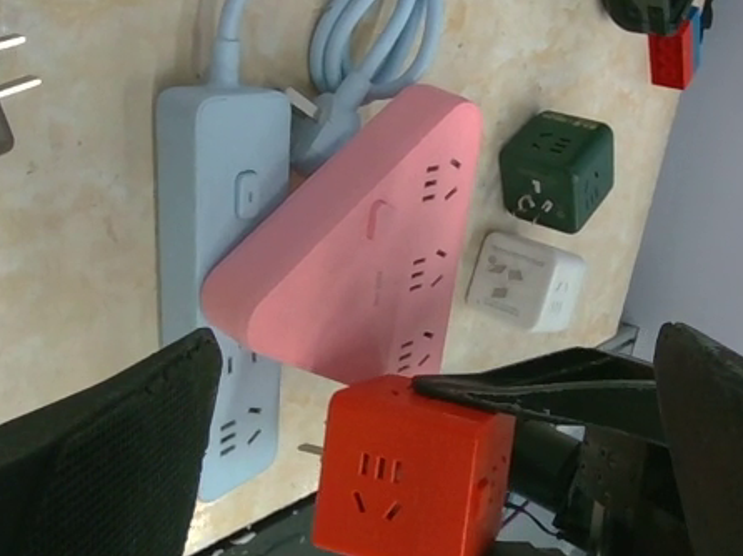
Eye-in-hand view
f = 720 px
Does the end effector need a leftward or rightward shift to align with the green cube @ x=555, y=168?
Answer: right
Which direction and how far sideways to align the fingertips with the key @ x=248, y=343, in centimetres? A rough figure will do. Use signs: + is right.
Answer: not in the image
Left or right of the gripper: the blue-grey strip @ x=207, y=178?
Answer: left
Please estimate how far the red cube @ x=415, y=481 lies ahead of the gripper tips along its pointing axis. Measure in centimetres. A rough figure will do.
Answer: 2
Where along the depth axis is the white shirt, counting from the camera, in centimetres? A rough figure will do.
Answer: not in the image
